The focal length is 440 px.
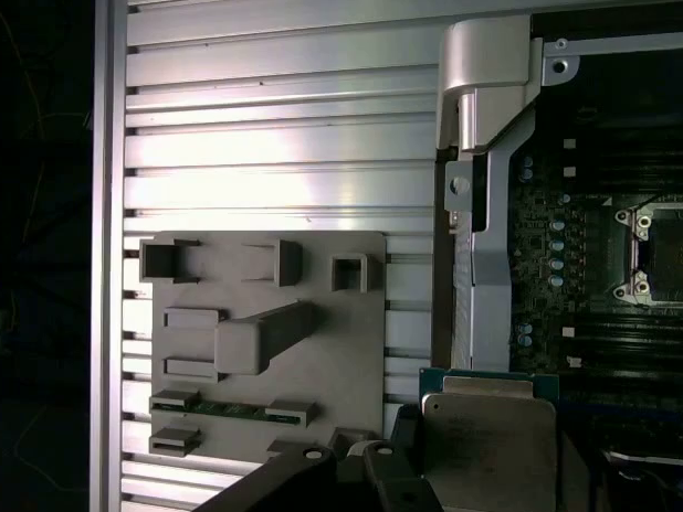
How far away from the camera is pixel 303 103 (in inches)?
15.03

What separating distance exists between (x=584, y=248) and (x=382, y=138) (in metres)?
0.176

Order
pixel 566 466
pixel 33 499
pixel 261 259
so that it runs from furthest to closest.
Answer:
pixel 33 499, pixel 261 259, pixel 566 466

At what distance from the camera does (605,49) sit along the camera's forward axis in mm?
184

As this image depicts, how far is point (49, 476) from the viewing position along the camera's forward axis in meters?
1.345

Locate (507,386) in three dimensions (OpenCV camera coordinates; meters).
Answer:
(0.047, 0.037, 0.124)

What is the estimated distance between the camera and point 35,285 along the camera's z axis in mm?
1349

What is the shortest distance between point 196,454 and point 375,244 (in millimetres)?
251

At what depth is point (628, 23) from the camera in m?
0.181

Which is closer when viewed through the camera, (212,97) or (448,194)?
(448,194)

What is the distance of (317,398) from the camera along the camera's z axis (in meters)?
0.372

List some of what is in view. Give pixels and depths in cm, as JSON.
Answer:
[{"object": "cpu", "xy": [489, 446], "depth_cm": 11.5}]

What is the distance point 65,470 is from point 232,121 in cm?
144.5

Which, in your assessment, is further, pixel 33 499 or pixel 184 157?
pixel 33 499

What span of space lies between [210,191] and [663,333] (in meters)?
0.377

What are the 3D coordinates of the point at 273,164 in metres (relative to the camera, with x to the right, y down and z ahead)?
(-0.060, -0.080, 0.387)

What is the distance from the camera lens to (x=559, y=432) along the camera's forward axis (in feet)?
0.369

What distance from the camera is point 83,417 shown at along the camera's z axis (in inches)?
52.02
